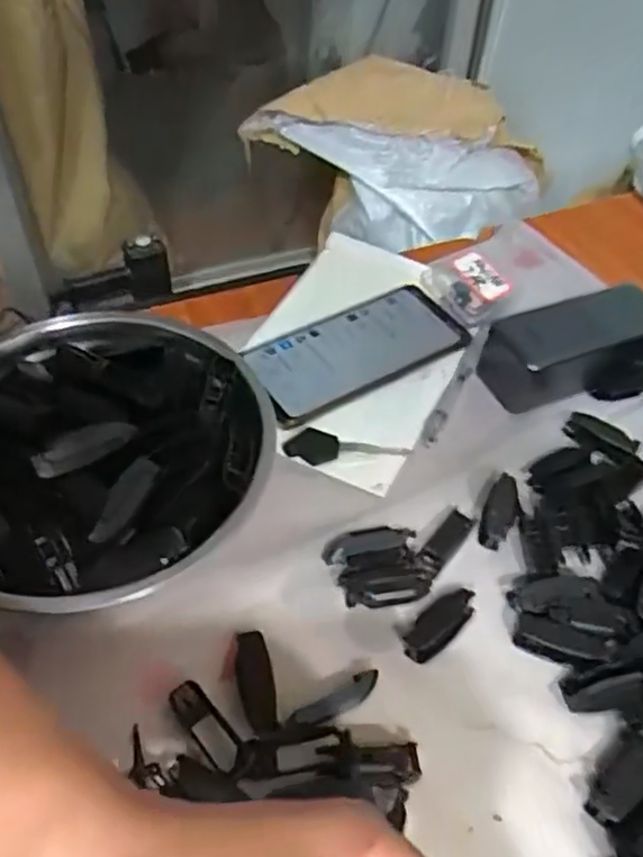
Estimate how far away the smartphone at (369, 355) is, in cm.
50.3
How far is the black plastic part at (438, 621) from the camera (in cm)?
37.5
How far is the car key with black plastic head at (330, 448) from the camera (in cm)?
45.3
